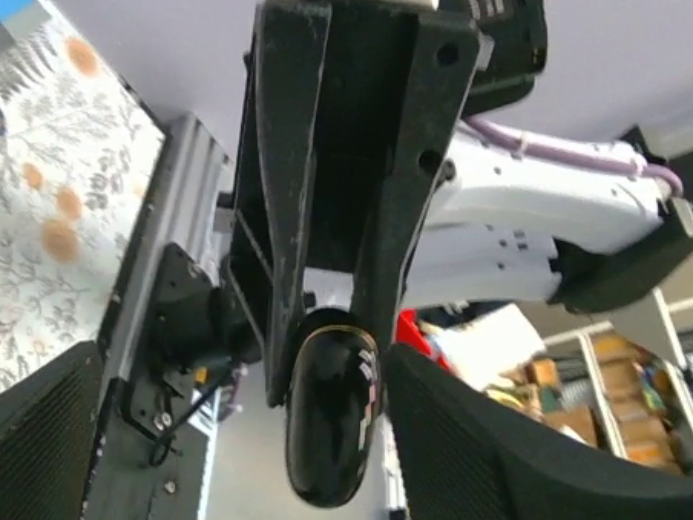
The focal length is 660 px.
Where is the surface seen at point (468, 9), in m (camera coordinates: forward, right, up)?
(0.291, 0.051, 0.107)

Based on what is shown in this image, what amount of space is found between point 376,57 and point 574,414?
4142mm

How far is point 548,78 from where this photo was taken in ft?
2.524

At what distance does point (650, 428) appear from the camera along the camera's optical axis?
3852mm

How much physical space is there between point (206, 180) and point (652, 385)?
3.817 metres

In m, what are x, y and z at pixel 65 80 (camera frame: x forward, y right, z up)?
(0.579, -0.260, 0.166)

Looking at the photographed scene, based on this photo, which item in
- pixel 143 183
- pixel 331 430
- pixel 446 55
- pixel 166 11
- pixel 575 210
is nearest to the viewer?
pixel 331 430

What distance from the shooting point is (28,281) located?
46.0 cm

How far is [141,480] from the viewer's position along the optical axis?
49.3cm

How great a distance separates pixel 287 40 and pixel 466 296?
0.355m

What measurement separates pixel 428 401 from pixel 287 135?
4.46 inches

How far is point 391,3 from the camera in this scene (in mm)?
215

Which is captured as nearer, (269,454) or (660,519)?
(660,519)

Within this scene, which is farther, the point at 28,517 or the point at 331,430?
the point at 331,430

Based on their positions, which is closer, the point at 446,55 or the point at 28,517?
the point at 28,517

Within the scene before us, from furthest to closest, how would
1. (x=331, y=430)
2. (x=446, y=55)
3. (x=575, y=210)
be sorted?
(x=575, y=210) > (x=446, y=55) > (x=331, y=430)

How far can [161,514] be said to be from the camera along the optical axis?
499 mm

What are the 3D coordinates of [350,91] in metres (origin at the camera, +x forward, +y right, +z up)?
(0.224, 0.000, 0.056)

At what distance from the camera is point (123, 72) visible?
73.3 centimetres

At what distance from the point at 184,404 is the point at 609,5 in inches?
22.77

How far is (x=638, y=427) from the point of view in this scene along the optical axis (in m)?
3.885

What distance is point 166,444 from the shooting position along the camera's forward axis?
0.524 m

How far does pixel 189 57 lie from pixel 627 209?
0.494 metres
